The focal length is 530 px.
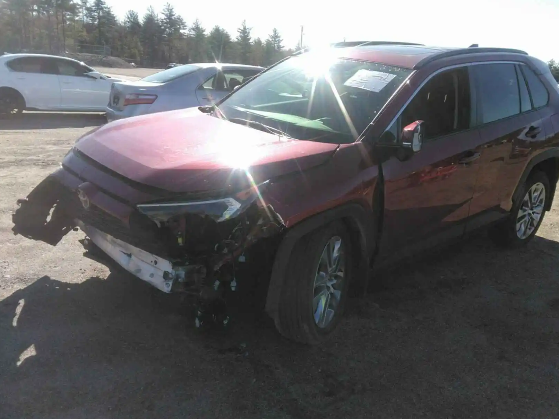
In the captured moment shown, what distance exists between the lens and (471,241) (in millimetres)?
5235

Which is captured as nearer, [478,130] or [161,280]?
[161,280]

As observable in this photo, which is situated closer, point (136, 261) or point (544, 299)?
point (136, 261)

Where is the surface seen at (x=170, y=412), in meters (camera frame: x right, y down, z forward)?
(-0.56, 1.05, 2.71)

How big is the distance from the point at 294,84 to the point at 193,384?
2503 mm

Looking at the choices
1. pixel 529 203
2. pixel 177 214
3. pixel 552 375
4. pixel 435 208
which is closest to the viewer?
pixel 177 214

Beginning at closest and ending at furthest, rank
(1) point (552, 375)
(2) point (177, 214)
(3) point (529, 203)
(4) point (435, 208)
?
(2) point (177, 214), (1) point (552, 375), (4) point (435, 208), (3) point (529, 203)

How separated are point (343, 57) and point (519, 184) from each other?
7.38ft

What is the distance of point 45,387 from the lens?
2811mm

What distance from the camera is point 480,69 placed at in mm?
4552

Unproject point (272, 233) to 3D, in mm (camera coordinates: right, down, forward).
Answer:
(-41, 131, 2879)

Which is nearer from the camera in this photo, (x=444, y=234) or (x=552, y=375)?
(x=552, y=375)

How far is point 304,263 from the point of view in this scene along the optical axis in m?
3.08

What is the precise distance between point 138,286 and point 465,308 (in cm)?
259

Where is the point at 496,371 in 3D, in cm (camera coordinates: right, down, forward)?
(139, 104, 335)

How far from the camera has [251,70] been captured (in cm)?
973

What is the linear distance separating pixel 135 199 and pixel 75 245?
2178mm

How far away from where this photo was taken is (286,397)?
290 cm

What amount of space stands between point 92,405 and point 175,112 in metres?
2.53

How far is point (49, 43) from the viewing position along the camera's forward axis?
60.2 metres

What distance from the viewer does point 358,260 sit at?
3.55 metres

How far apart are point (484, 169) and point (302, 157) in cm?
211

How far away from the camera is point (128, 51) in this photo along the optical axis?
214 ft
